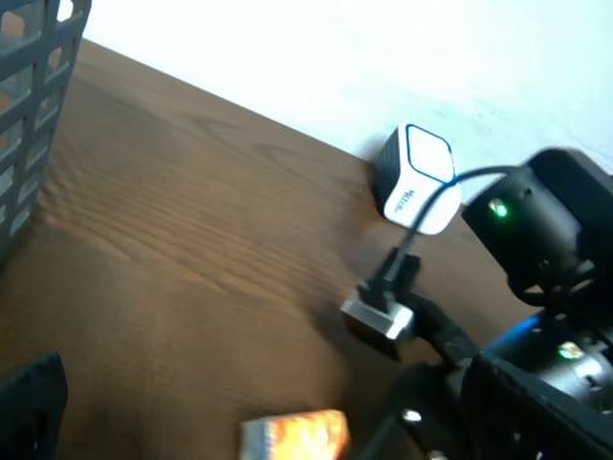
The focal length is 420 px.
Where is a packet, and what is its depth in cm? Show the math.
Position in the image: (293, 435)
Edge pixels: (240, 434), (349, 434)
Apparent span = 349 - 240 = 109 px
Real span ~ 6.0 cm
Depth = focal length * real span / apparent span = 420 * 6.0 / 109 = 23.1 cm
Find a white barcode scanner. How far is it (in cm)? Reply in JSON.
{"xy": [420, 180], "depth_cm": 47.1}
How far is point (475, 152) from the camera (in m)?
0.599
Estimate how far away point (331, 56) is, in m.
0.529
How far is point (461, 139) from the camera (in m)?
0.588
